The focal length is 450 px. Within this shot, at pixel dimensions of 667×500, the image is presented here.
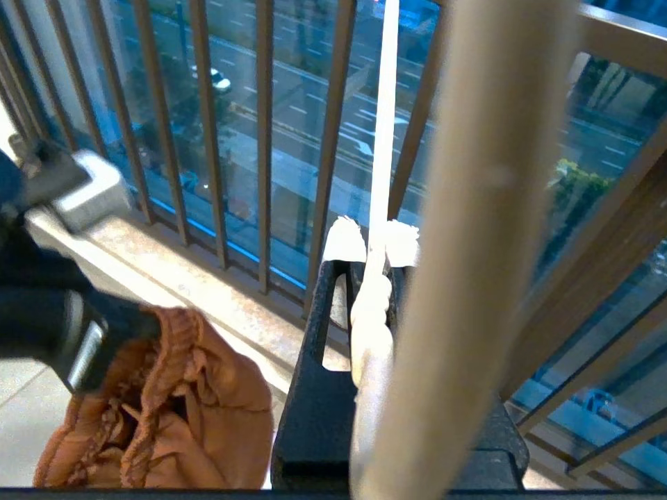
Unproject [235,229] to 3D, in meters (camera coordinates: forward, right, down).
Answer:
(1.091, -0.237, -0.048)

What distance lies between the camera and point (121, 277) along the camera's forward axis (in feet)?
4.327

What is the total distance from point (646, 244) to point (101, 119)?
1.147 metres

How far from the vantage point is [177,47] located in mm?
793

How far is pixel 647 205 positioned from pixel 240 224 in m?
0.807

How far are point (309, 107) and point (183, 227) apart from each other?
587mm

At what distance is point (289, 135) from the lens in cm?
77.9

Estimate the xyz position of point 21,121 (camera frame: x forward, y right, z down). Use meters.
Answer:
(1.325, -0.934, -0.386)

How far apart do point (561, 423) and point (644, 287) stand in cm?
40.1

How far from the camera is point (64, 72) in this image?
1055 mm

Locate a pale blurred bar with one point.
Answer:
(477,228)

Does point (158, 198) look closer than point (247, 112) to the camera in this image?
No

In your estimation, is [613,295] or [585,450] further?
[585,450]

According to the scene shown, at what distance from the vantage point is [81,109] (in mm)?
1083

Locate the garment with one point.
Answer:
(185, 410)

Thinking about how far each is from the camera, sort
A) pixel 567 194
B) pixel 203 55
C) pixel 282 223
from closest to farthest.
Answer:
pixel 567 194 < pixel 203 55 < pixel 282 223

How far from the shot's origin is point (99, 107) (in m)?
1.065

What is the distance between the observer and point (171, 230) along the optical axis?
4.054ft

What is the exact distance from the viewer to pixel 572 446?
2.932ft
